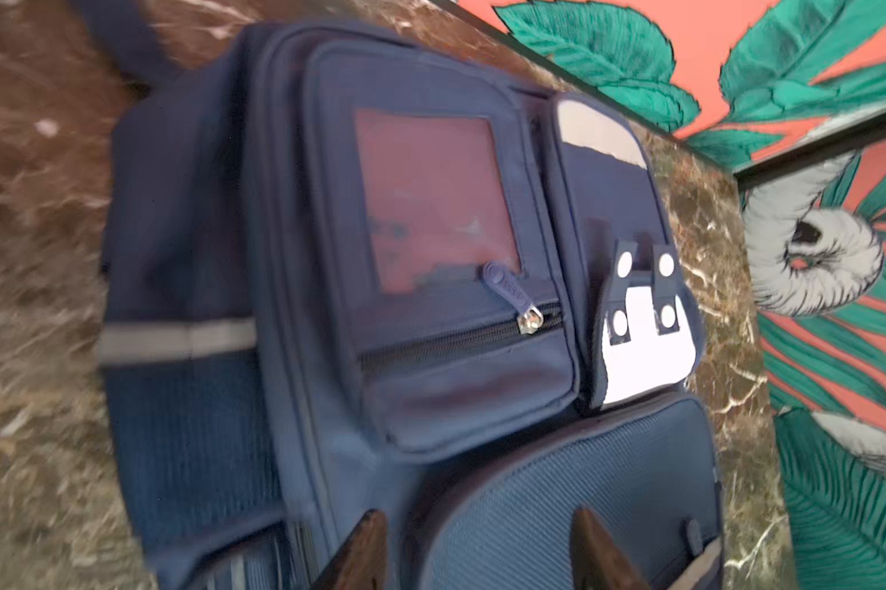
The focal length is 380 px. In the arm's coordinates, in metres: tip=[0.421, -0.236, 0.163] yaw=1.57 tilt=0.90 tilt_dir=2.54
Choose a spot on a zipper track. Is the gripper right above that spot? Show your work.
Zipper track: at (430, 350)
Spot straight below the gripper: (366, 487)
Offset right in the picture ≈ 0.023 m
Offset up in the picture ≈ 0.052 m
Picture right, in the arm's axes = (cos(yaw), sin(yaw)) = (cos(1.57), sin(1.57)) = (0.001, 1.000)
Picture up, in the arm's axes = (-sin(yaw), cos(yaw)) = (-1.000, 0.001)
Move = offset right × picture right + offset up × picture up = 0.023 × (0.001, 1.000) + 0.052 × (-1.000, 0.001) = (-0.052, 0.023) m
Goal = tip + move = (0.421, -0.236) + (-0.052, 0.023) = (0.369, -0.213) m
Length of the move = √((-0.052)² + 0.023²) = 0.057 m
Lined up (within 0.02 m)? 0.057 ≥ 0.02, so no
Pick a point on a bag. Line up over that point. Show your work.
Bag: at (403, 328)
Spot straight below the gripper: (366, 487)
Offset right in the picture ≈ 0.010 m
Offset up in the picture ≈ 0.060 m
Picture right, in the arm's axes = (cos(yaw), sin(yaw)) = (cos(1.57), sin(1.57)) = (0.001, 1.000)
Picture up, in the arm's axes = (-sin(yaw), cos(yaw)) = (-1.000, 0.001)
Move = offset right × picture right + offset up × picture up = 0.010 × (0.001, 1.000) + 0.060 × (-1.000, 0.001) = (-0.060, 0.010) m
Goal = tip + move = (0.421, -0.236) + (-0.060, 0.010) = (0.361, -0.226) m
Length of the move = √((-0.060)² + 0.010²) = 0.061 m
Lined up to begin with (within 0.02 m)? 0.061 ≥ 0.02, so no
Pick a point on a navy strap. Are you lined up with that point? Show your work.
Navy strap: at (106, 5)
Spot straight below the gripper: (366, 487)
Offset right in the picture ≈ -0.118 m
Offset up in the picture ≈ 0.208 m
Picture right, in the arm's axes = (cos(yaw), sin(yaw)) = (cos(1.57), sin(1.57)) = (0.001, 1.000)
Picture up, in the arm's axes = (-sin(yaw), cos(yaw)) = (-1.000, 0.001)
Move = offset right × picture right + offset up × picture up = -0.118 × (0.001, 1.000) + 0.208 × (-1.000, 0.001) = (-0.208, -0.118) m
Goal = tip + move = (0.421, -0.236) + (-0.208, -0.118) = (0.213, -0.354) m
Length of the move = √((-0.208)² + (-0.118)²) = 0.239 m
Lined up (within 0.02 m)? 0.239 ≥ 0.02, so no
